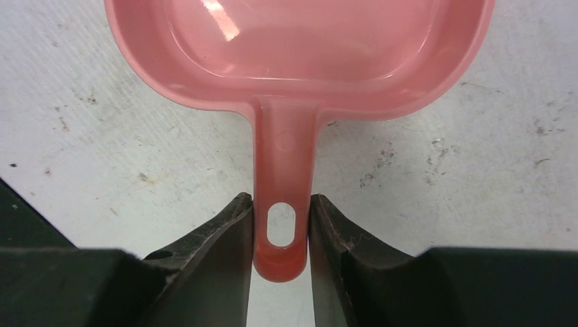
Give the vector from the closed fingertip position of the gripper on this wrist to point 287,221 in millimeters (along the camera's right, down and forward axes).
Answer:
(3, 18, 38)

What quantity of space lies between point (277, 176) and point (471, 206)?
13.1 centimetres

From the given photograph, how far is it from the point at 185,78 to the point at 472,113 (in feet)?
0.47

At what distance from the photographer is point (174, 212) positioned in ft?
0.67

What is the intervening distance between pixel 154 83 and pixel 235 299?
0.280 feet

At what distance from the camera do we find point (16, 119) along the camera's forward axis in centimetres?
18.5

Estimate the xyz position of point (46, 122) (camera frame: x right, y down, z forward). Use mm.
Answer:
(-151, -25, 184)

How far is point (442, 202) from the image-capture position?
17.9 centimetres

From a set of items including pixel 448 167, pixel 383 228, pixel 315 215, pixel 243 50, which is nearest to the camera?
pixel 315 215

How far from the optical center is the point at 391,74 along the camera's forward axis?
14.1 cm

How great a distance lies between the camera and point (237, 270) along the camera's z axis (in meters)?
0.11

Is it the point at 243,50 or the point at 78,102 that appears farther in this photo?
the point at 78,102

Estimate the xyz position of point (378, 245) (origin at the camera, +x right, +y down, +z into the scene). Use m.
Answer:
(0.025, 0.023, 0.081)

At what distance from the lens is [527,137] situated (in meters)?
0.16

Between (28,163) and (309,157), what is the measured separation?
203 millimetres

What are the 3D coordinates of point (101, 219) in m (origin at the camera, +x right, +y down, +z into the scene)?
(-0.137, 0.042, 0.217)

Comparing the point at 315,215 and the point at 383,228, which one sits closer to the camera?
the point at 315,215

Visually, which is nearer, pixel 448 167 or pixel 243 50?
pixel 243 50

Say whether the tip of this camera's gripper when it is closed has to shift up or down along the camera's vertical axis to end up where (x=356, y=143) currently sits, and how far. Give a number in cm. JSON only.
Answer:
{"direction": "up", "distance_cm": 2.9}

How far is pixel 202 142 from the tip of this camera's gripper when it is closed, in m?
0.06

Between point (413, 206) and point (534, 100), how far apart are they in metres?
0.08

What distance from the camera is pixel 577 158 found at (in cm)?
15.8

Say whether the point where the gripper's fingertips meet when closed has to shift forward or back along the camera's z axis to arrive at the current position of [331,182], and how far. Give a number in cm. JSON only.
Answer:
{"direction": "forward", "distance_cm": 3.2}

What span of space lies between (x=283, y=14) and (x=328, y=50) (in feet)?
0.09

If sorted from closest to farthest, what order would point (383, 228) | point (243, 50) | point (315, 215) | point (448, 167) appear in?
point (315, 215) < point (243, 50) < point (448, 167) < point (383, 228)

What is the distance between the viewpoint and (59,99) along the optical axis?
6.90 inches

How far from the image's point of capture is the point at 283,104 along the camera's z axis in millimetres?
114
